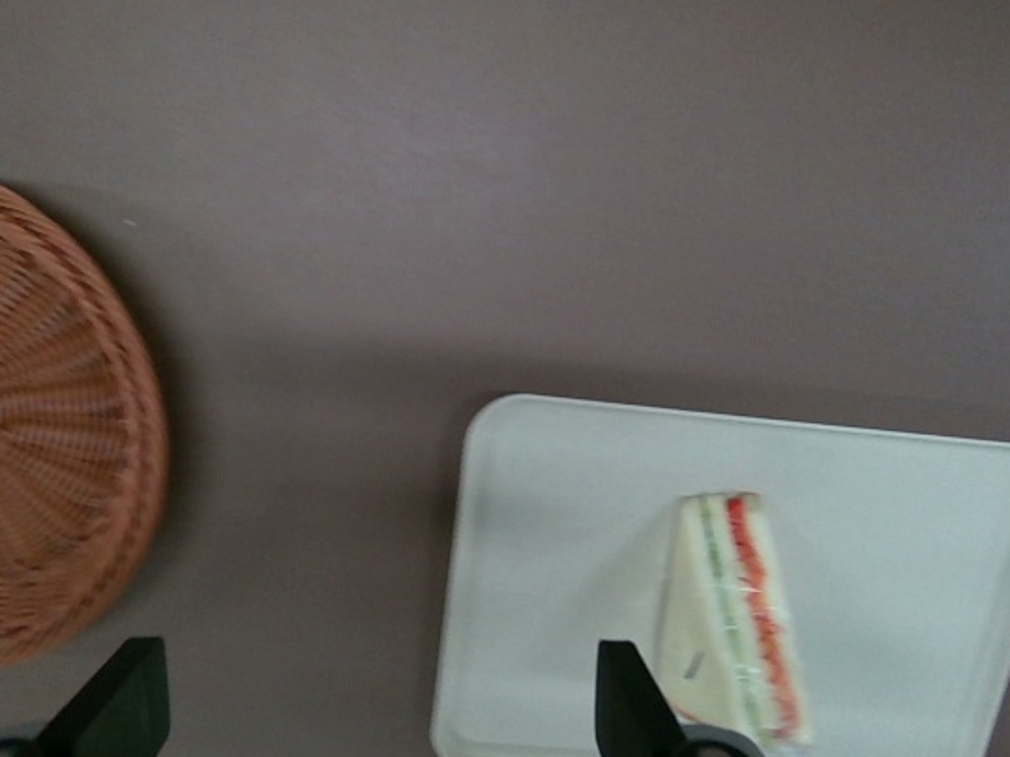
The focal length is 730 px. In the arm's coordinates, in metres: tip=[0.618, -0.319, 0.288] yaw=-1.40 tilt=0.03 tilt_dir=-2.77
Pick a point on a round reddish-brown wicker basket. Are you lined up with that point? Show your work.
Round reddish-brown wicker basket: pixel (0, 422)
Spot straight below the gripper: (415, 408)
Offset right in the image ≈ -0.245 m
Offset up in the image ≈ -0.004 m
Image right, in the arm's axes = (cos(yaw), sin(yaw)) = (cos(-1.40), sin(-1.40)) = (0.170, -0.985)
Image up, in the arm's axes = (-sin(yaw), cos(yaw)) = (0.985, 0.170)
Move = offset right · image right + offset up · image up = -0.245 · (0.170, -0.985) + (-0.004) · (0.985, 0.170) = (-0.046, 0.241) m
Target = tip + move = (0.618, -0.319) + (-0.046, 0.241) = (0.572, -0.078) m
Distance to move = √((-0.046)² + 0.241²) = 0.245 m
Lined up (within 0.02 m)? 0.245 ≥ 0.02, so no
